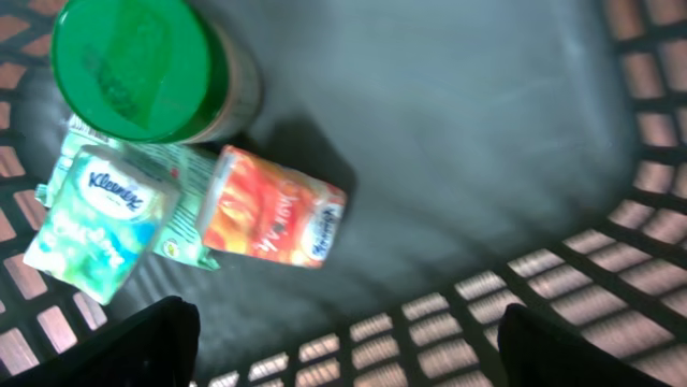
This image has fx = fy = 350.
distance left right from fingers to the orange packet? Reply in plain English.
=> 1.5 inches left, roughly.
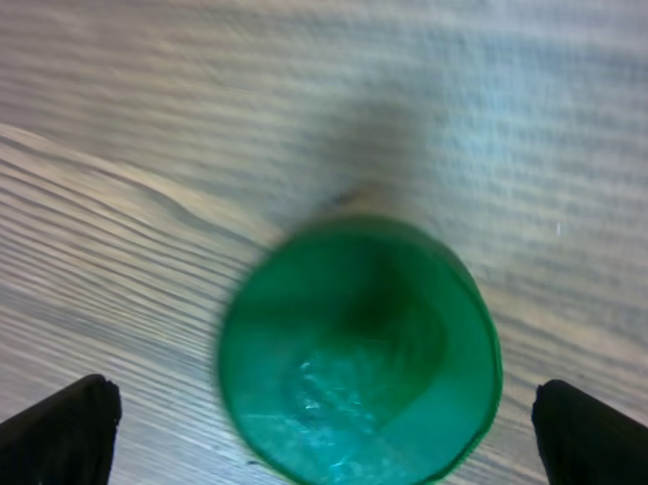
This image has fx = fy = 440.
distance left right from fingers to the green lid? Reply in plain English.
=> 0.2 inches right, roughly.
